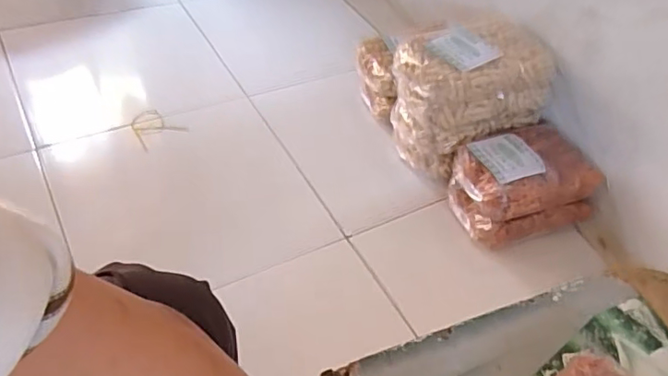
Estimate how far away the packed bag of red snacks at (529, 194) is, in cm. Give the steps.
Edges: (452, 211), (596, 165)
Physical span ≈ 26.3 cm
Span in the image = √((596 − 452)² + (211 − 165)²) = 151 px
Focal length ≈ 560 px
Distance from the camera = focal length × physical span ÷ span in the image = 560 × 26.3 ÷ 151 = 97.5 cm
